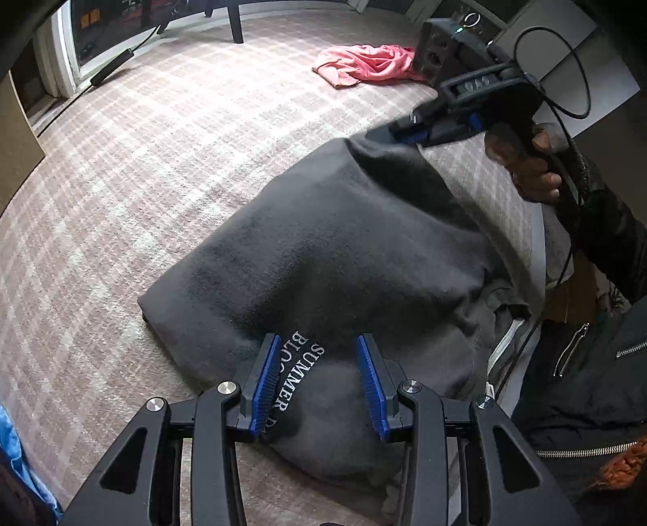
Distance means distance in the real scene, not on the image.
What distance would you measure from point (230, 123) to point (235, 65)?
13.2cm

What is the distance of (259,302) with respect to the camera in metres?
0.121

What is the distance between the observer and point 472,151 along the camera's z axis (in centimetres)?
33.4

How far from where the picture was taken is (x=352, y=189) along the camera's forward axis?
146 mm

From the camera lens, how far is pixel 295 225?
13.1 cm

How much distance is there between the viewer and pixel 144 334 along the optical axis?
0.142m

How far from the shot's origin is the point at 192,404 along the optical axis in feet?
0.230

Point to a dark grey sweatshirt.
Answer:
(343,259)

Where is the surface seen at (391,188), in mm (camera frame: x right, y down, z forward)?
(50, -59, 164)

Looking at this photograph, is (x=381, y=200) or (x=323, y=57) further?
(x=323, y=57)

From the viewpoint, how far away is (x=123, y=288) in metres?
0.144

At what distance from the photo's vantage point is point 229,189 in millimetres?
187

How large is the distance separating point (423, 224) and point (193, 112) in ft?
0.808

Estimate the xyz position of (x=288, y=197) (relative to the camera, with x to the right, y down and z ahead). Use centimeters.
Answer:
(-1.8, -4.3, 13.7)

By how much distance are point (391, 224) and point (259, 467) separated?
0.645ft

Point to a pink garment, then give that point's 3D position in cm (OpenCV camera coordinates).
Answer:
(364,62), at (6.9, -32.9, 28.3)

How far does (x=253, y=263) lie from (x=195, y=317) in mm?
42

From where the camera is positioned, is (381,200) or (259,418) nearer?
(259,418)

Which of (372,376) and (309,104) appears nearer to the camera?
(372,376)
